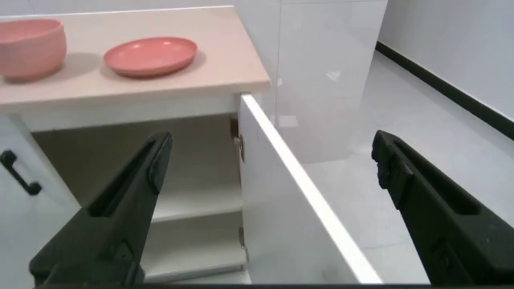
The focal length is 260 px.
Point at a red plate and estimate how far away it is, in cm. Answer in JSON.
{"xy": [148, 57], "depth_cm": 49.6}
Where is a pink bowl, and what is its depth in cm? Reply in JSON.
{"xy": [33, 38], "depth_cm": 39.3}
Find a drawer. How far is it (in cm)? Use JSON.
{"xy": [281, 217], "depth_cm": 36.2}
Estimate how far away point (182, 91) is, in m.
0.40
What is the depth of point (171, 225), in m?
0.89
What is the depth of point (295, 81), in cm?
107.7
